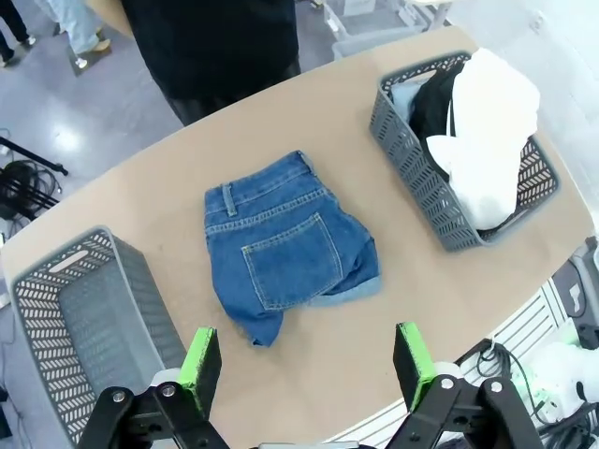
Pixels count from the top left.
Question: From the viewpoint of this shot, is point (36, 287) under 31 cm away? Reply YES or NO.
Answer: NO.

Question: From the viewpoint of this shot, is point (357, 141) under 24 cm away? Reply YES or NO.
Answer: NO.

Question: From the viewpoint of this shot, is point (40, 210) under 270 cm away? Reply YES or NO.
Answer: YES.

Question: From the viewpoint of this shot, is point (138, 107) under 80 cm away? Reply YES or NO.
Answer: NO.

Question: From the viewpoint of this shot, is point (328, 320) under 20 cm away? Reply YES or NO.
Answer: NO.

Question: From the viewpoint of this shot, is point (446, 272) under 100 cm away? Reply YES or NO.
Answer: YES.

